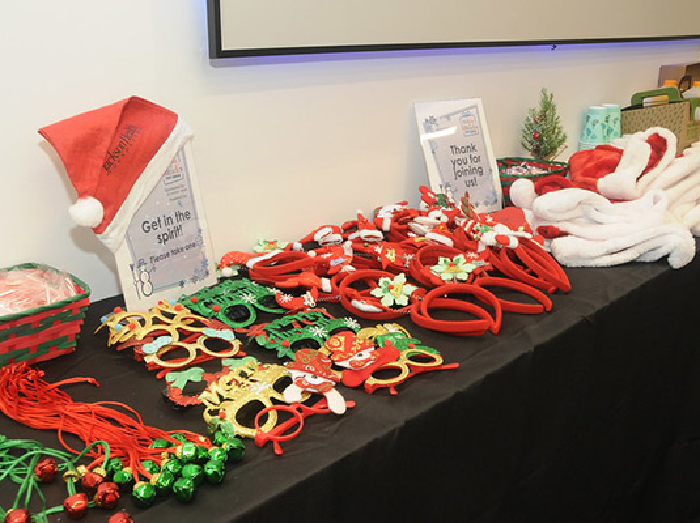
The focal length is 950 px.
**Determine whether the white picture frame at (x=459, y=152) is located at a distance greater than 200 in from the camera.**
no

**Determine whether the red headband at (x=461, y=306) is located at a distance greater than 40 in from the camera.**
yes

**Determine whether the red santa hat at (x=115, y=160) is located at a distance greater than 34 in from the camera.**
yes

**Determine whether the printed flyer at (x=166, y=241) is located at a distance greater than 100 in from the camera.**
no

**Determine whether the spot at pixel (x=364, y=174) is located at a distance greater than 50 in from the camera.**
yes

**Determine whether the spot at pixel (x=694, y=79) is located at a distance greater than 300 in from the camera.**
no

